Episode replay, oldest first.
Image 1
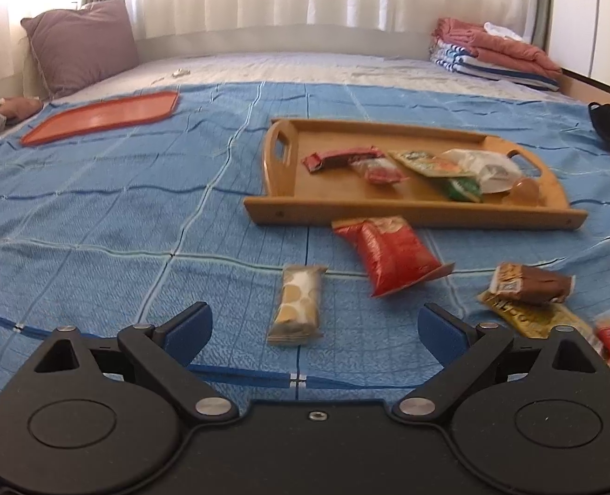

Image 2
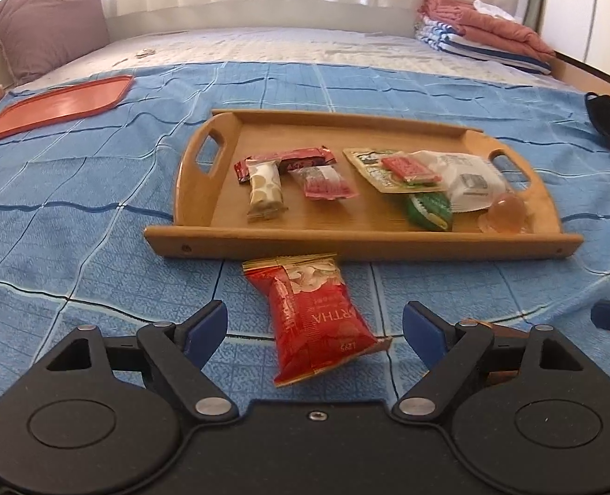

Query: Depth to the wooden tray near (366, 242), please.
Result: 241 mm.
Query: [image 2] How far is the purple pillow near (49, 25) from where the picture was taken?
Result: 847 mm.
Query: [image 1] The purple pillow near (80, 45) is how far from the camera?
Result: 995 mm.
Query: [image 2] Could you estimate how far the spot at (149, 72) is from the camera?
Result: 668 mm.
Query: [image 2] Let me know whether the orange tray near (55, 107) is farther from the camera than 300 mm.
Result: Yes.
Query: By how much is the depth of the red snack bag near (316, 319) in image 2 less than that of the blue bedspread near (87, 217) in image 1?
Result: 137 mm.
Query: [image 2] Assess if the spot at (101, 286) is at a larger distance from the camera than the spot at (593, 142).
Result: No.
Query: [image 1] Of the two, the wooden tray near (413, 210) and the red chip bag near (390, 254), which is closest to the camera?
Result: The red chip bag.
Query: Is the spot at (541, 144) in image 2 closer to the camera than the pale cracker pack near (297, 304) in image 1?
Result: No.
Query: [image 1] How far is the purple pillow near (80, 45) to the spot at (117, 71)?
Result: 278 mm.
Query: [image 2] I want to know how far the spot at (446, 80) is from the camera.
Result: 726 mm.
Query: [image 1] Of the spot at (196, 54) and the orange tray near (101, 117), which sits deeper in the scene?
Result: The spot at (196, 54).
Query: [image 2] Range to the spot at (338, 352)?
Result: 170 mm.
